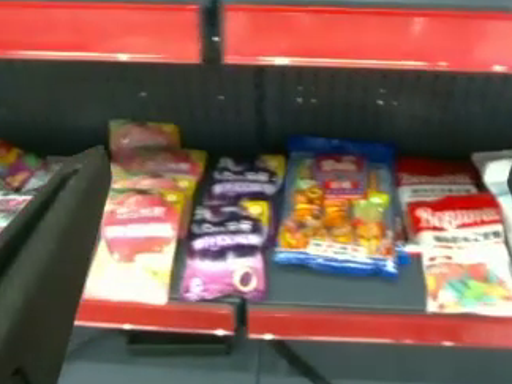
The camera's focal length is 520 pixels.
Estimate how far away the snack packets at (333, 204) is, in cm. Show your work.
Real size ≈ 16.1 cm
Endpoints: (284, 199), (399, 213)
Size in pixels = √((399 − 284)² + (213 − 199)²) = 116 px
Distance = focal length × real size ÷ size in pixels = 520 × 16.1 ÷ 116 = 72.2 cm
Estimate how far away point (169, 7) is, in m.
0.362
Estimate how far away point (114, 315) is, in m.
0.675
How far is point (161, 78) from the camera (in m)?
0.767
